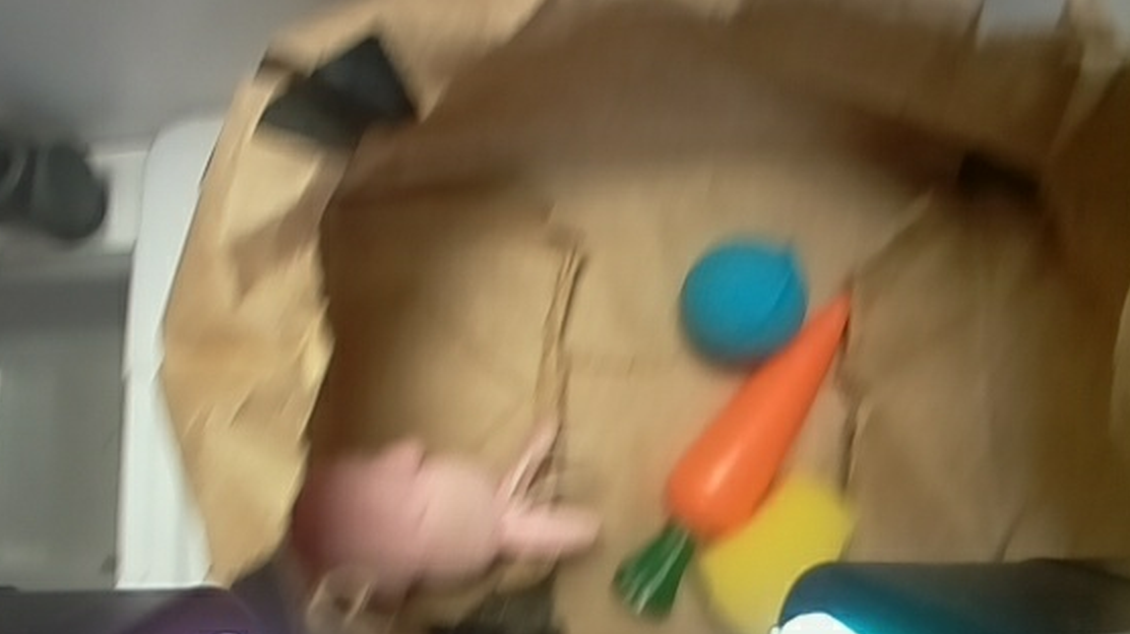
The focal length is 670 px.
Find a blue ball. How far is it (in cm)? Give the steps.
Pixel: (742, 303)
Endpoints: (681, 302), (805, 302)
Size in pixels = 805 - 681 = 124 px
Actual size ≈ 3.8 cm
Distance from the camera = focal length * actual size / size in pixels = 670 * 3.8 / 124 = 20.5 cm
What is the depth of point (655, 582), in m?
0.213
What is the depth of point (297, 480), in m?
0.132
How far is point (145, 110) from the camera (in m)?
0.261
